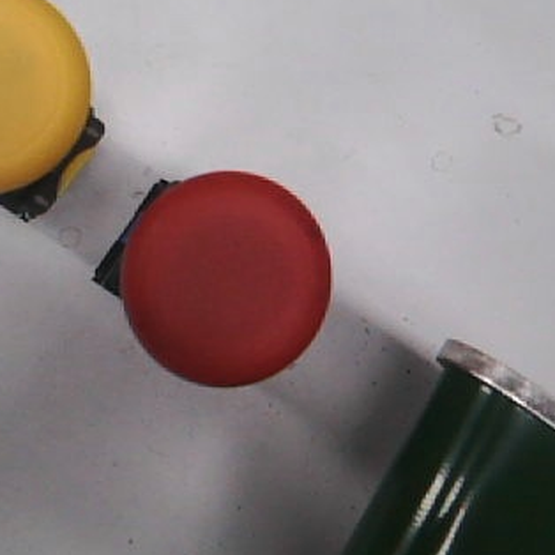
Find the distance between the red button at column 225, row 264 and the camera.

0.156 metres.

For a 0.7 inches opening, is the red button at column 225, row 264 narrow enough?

No.

